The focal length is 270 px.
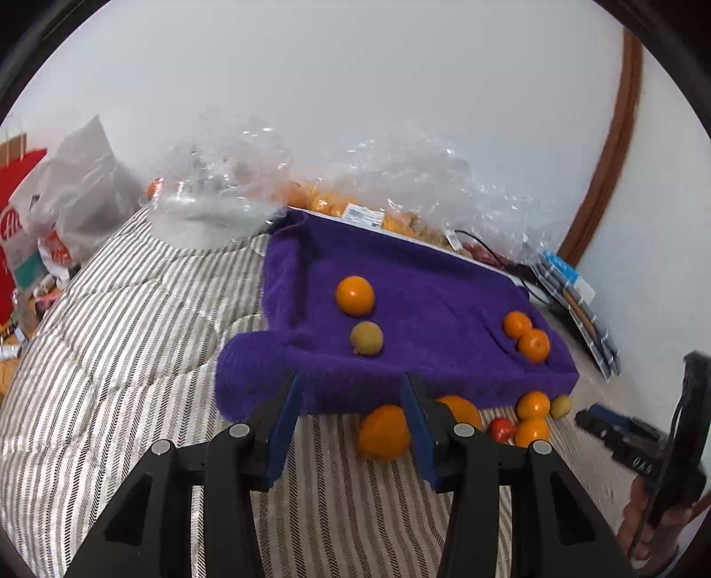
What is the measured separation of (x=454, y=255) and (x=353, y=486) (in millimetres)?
323

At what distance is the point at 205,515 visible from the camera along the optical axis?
0.137ft

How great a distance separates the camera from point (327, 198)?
15.35 inches

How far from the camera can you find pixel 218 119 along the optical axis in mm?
331

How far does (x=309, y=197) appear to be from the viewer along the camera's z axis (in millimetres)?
385

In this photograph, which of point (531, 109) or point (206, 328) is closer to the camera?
point (206, 328)

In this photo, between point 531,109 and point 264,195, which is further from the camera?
point 531,109

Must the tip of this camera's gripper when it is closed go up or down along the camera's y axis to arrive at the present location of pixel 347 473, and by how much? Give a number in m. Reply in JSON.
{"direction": "down", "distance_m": 0.059}

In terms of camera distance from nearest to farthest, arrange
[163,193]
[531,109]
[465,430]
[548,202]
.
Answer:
[465,430], [163,193], [531,109], [548,202]

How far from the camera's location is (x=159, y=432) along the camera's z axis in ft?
0.37

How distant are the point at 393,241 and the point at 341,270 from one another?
85 mm

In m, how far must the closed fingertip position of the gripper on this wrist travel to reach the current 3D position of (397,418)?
0.04

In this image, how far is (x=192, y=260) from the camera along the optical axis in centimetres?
23.3

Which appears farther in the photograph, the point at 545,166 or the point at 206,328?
the point at 545,166

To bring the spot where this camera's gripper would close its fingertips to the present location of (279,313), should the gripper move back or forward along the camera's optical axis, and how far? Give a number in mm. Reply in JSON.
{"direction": "forward", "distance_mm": 39}

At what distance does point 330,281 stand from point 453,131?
395 mm

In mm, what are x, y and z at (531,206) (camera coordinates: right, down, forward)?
(422, -240, 506)

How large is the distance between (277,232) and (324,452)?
0.18 m

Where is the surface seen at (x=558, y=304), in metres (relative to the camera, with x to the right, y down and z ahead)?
(0.419, -0.008, 0.437)

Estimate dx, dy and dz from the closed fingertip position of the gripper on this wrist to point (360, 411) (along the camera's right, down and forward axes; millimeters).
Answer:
(6, 31, 37)

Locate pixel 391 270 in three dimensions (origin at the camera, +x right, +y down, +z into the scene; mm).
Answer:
(49, -46, 327)

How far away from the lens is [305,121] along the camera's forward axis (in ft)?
1.20

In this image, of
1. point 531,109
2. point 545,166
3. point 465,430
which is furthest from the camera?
point 545,166

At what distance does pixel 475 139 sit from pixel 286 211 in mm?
422

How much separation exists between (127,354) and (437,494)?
0.730ft

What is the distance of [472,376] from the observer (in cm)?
17.7

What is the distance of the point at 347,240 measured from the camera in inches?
12.34
